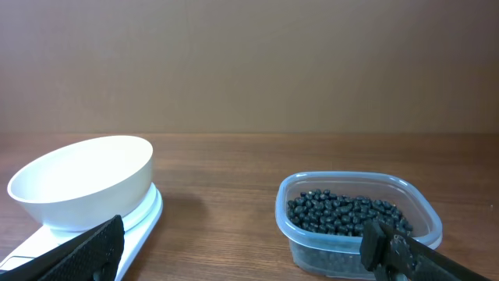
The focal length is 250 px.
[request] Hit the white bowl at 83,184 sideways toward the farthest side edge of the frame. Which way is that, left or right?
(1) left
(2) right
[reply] (2)
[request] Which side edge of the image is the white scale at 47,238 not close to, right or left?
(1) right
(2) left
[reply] (1)
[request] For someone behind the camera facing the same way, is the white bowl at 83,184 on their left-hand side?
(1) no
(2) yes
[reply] (2)
